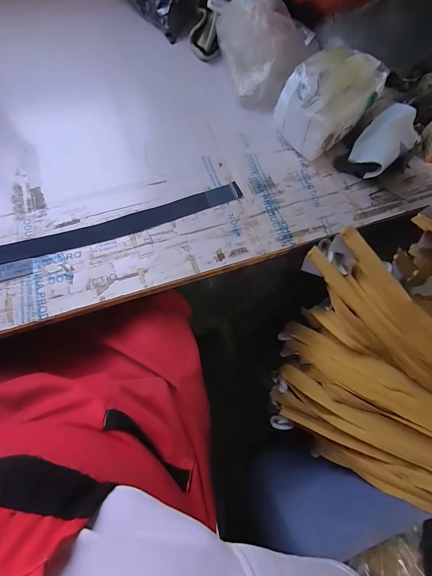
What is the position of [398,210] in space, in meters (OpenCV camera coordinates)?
(0.365, -0.155, 0.568)

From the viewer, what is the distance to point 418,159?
60.9cm

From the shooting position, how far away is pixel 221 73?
685 mm

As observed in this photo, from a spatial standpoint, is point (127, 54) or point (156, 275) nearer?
point (156, 275)

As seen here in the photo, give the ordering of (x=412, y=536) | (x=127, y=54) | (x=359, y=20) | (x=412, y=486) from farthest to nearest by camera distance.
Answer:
(x=127, y=54)
(x=359, y=20)
(x=412, y=536)
(x=412, y=486)

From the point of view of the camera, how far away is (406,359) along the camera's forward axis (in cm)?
42.0

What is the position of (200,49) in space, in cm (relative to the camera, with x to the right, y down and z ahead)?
(-3.7, -58.0, 69.2)

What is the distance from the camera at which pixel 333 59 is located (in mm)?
553

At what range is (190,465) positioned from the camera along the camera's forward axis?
1.260 feet

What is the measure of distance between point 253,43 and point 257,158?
0.797ft

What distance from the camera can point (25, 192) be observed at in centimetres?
54.5

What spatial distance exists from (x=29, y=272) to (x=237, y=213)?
1.273 feet

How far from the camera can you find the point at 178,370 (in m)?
0.448

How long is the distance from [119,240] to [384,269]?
1.461 ft

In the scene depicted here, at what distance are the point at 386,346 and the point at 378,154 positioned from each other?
38.2 centimetres

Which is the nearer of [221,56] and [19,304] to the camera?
[19,304]

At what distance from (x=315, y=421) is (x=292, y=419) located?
2.47 inches

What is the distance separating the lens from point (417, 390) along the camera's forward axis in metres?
0.431

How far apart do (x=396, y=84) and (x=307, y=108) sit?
264 millimetres

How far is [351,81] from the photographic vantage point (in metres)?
0.563

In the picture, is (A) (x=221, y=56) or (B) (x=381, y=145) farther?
(A) (x=221, y=56)

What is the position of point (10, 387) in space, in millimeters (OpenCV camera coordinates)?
(-310, 150, 430)

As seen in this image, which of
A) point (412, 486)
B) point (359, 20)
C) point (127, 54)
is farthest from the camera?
point (127, 54)
